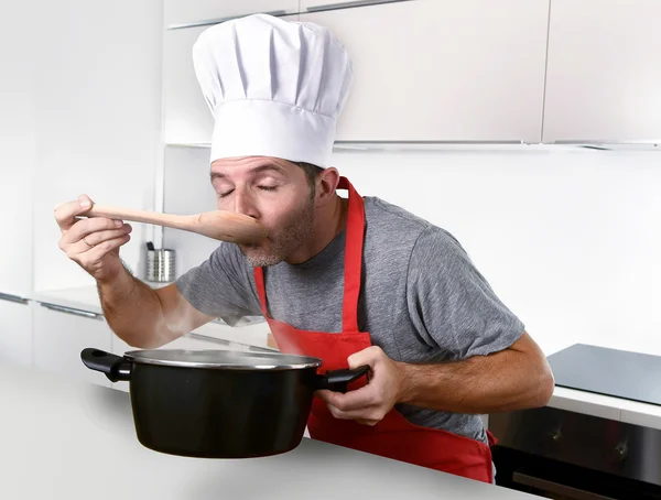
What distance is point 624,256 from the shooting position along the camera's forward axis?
206 centimetres

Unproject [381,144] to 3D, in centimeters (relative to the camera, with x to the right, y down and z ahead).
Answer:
(16, -32, 222)

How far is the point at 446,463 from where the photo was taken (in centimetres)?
112

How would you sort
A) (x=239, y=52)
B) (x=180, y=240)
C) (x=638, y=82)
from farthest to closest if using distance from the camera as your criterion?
(x=180, y=240) → (x=638, y=82) → (x=239, y=52)

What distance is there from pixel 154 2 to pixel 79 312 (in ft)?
4.09

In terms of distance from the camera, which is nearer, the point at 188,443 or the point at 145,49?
the point at 188,443

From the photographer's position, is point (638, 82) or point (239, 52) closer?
point (239, 52)

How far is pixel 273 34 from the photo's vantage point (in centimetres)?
108

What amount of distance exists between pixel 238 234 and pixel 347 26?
150 centimetres

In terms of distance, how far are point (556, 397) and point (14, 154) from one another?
1977mm

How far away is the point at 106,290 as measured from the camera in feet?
3.79

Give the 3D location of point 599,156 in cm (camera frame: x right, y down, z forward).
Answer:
(77, -27, 207)

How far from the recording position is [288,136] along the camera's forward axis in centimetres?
108

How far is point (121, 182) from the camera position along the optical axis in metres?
2.89

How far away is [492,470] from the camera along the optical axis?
120cm

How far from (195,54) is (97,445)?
62 cm

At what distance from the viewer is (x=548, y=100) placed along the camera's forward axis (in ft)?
6.04

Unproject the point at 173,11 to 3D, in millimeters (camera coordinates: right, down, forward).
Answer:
(-582, -885, 2699)

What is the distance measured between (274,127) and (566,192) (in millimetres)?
1316

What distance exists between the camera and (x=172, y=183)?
3033 mm

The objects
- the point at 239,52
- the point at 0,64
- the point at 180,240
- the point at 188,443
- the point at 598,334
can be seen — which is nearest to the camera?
the point at 188,443

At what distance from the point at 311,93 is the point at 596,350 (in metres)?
1.35

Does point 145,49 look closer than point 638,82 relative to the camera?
No
